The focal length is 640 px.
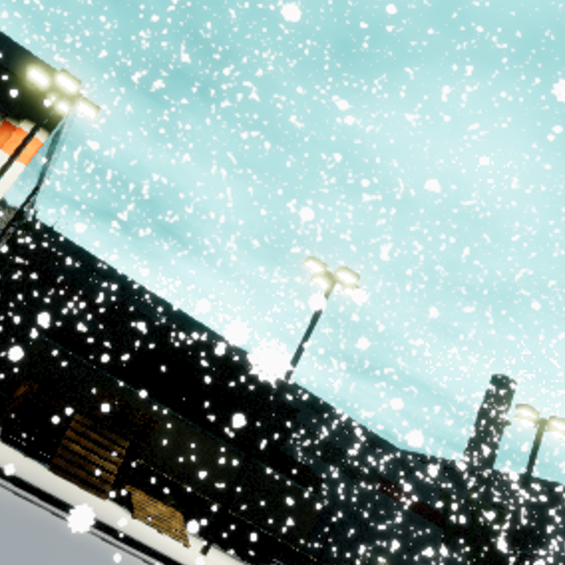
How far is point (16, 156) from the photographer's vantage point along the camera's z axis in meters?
18.7

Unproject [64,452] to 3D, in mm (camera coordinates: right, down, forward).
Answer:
(-6433, 4849, 19213)

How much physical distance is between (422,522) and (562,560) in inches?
584

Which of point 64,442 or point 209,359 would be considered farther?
point 209,359

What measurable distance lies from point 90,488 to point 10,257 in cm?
2297

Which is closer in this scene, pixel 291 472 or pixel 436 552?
pixel 291 472

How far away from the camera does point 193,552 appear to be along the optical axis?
19.5 m

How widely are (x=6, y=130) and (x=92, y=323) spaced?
23.5 meters

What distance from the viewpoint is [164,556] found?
15.1 meters

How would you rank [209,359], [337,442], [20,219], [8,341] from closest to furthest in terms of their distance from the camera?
[209,359], [20,219], [8,341], [337,442]

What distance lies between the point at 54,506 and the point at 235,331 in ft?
38.5

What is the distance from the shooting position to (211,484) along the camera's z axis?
2915 cm

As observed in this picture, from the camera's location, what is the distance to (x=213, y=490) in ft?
95.7

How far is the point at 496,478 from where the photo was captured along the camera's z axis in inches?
2525

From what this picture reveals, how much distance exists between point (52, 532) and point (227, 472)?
18111 mm

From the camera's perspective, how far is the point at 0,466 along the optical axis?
13.8 meters

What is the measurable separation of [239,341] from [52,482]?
1414 centimetres

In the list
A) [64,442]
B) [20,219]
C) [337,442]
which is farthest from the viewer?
[337,442]

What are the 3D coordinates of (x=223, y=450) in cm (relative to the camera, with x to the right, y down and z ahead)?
(-260, 700, 2839)

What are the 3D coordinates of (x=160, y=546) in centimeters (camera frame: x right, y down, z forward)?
(-301, 623, 1624)

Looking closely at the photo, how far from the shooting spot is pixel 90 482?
63.2 ft

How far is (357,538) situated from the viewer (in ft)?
162

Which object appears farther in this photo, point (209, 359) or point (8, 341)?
point (8, 341)
